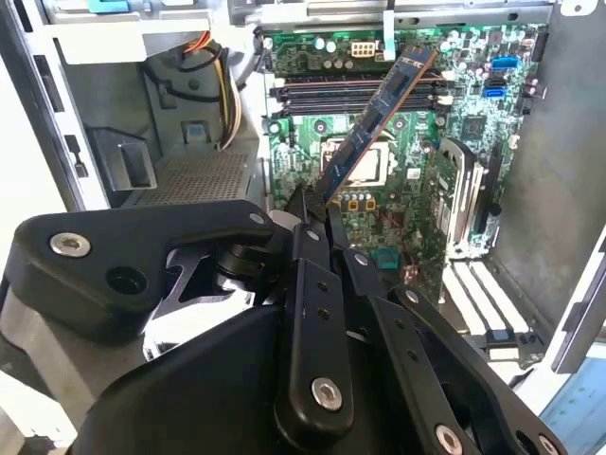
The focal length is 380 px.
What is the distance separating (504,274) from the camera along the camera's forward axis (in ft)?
1.34

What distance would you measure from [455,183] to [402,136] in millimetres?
78

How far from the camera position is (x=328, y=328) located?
0.08 meters

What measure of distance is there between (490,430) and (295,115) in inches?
12.03

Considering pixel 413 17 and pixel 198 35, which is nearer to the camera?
pixel 198 35

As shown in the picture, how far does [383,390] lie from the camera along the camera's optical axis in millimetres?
76

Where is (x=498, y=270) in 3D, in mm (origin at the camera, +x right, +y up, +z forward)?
(221, -49, 418)

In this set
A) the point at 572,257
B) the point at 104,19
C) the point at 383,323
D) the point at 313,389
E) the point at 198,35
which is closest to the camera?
the point at 313,389

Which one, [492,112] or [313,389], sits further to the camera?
[492,112]

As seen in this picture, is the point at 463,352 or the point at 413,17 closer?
the point at 463,352

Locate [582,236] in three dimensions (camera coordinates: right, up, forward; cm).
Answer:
(22.2, -0.8, 29.3)

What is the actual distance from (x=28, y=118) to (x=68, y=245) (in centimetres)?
16.6

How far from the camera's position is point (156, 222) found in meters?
0.09

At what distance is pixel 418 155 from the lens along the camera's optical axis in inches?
14.62

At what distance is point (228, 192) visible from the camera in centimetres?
26.3

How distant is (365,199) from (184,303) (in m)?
0.32

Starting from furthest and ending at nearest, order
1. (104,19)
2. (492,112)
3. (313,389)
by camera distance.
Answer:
(492,112) > (104,19) > (313,389)

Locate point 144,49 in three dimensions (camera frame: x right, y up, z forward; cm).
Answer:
(-7.9, 8.9, 18.7)

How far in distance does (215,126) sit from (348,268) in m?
0.28

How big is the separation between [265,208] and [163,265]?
319 mm

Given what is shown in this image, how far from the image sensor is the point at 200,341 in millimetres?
70

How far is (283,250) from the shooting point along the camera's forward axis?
4.55 inches

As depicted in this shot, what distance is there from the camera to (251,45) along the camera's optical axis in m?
0.32
